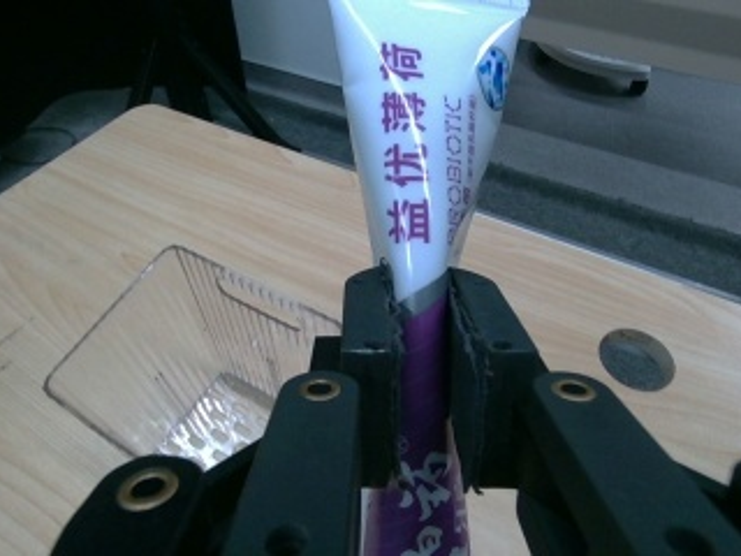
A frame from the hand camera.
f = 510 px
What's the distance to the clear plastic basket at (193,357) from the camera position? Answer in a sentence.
The clear plastic basket at (193,357) has a depth from the camera of 30.5 cm.
